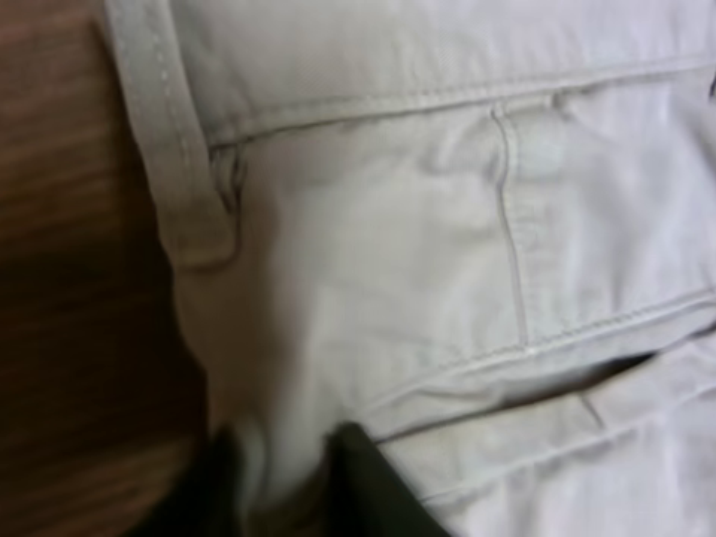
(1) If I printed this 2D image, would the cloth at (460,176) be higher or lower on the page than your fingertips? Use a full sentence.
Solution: The cloth at (460,176) is higher in the 2D image.
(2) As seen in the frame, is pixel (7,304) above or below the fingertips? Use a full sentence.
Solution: In the frame, pixel (7,304) is above the fingertips.
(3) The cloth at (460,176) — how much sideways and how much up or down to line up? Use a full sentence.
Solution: You point straight at the cloth at (460,176) after moving 3.8 centimeters to the right and 4.3 centimeters up.
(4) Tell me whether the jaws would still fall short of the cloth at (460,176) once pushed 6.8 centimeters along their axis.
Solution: Nope.
